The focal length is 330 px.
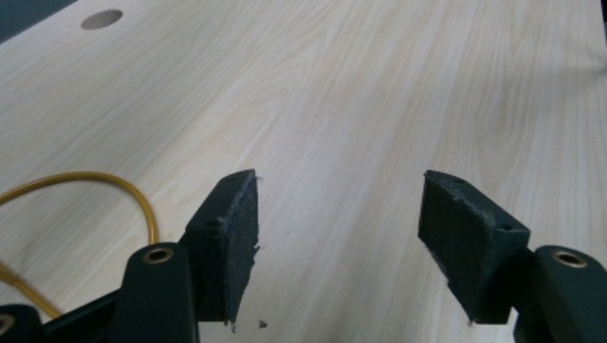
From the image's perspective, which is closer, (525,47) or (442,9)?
(525,47)

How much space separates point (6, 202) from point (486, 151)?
32.8 cm

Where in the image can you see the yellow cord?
(106,178)

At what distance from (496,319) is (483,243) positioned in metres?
0.019

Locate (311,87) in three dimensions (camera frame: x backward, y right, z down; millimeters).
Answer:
(-273, 7, -70)

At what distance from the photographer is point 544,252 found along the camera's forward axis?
6.6 centimetres

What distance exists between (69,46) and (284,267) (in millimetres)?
364

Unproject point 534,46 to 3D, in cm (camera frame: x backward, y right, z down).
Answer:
(-27.7, 19.9, -10.8)

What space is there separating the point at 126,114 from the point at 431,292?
264mm

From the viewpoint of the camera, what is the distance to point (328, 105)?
0.257m

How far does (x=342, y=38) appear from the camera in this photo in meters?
0.315

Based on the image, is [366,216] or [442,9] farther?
[442,9]

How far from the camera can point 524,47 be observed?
10.91 inches

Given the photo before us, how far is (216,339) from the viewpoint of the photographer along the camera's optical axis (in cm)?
16.0

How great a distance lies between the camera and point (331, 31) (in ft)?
1.066

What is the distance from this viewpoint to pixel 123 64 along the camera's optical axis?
32.9cm

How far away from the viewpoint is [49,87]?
0.318 metres

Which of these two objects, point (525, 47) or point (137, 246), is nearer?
point (137, 246)
